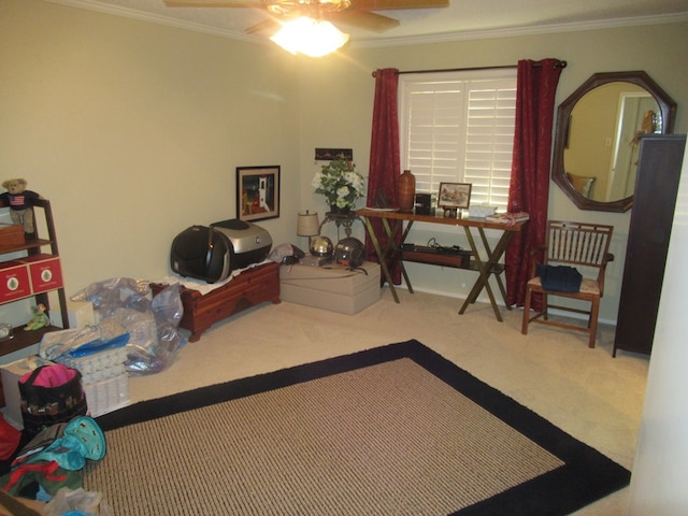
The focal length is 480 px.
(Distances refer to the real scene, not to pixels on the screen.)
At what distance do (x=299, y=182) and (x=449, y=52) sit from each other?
2034 mm

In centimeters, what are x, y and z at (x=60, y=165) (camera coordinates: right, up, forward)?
(-188, 62, 320)

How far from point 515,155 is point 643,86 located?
3.35ft

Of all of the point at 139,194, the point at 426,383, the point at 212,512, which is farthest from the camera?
the point at 139,194

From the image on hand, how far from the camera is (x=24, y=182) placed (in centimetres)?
288

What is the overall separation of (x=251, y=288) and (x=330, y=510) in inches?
94.3

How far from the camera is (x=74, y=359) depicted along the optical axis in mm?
2680

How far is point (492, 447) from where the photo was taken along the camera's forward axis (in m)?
2.46

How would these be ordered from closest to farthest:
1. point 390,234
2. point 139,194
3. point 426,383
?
point 426,383 < point 139,194 < point 390,234

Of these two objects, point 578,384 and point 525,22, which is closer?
point 578,384

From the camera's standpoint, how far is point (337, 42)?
2.20 meters

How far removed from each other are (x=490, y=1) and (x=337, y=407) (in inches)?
108

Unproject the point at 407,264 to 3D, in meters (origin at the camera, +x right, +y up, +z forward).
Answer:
(0.66, -0.07, 5.01)

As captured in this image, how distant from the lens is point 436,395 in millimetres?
2967

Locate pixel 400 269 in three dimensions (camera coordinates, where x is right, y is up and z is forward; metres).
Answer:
(0.57, -0.11, 4.89)

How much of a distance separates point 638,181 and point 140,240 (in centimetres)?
362

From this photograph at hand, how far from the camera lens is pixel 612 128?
3822 mm

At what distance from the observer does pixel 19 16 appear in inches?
113

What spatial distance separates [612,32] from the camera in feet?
12.2

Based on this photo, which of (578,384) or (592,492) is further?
(578,384)

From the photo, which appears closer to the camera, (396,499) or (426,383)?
(396,499)

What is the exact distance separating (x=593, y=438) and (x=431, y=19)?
3061 mm

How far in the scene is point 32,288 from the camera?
2834mm
